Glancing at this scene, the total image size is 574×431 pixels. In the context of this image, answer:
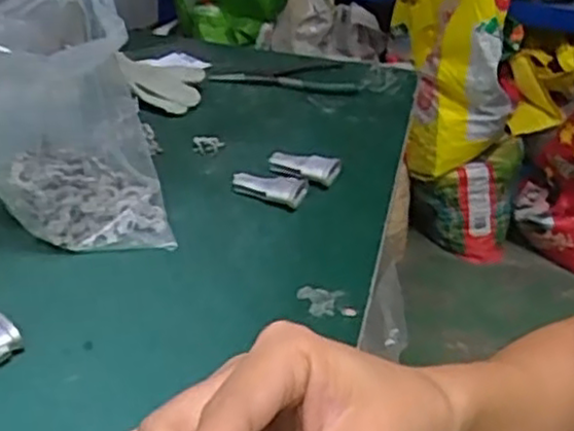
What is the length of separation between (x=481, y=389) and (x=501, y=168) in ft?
5.15

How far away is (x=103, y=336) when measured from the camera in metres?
0.52

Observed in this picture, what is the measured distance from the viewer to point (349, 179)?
27.28 inches

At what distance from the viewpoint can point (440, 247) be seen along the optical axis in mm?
1811

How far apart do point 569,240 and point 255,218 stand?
1334 millimetres

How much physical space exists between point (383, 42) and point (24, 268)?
145.2 cm

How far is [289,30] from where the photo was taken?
1.67m

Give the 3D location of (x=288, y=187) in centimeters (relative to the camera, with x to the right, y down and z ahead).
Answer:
(0.1, -2.5, 66.0)

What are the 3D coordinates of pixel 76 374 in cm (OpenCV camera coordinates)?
(-13.9, 10.5, 48.6)

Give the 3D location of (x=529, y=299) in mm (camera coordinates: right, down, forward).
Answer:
(547, 190, 1687)

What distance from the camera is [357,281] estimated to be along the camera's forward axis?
0.57 metres

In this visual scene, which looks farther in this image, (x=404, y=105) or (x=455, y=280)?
(x=455, y=280)

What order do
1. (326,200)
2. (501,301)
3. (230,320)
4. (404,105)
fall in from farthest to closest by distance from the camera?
(501,301)
(404,105)
(326,200)
(230,320)

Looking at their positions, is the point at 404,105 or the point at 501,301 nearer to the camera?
the point at 404,105

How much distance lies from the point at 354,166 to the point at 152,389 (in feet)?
1.03

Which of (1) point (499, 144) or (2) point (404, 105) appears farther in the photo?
(1) point (499, 144)

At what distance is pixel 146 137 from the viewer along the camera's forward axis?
2.418 feet

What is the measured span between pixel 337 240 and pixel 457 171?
1.20 metres

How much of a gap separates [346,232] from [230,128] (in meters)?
0.21

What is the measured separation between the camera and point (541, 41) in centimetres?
178.9

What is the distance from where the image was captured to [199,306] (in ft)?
1.81

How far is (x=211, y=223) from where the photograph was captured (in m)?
0.64

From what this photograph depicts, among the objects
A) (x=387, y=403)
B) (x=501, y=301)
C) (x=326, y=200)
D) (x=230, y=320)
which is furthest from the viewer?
(x=501, y=301)
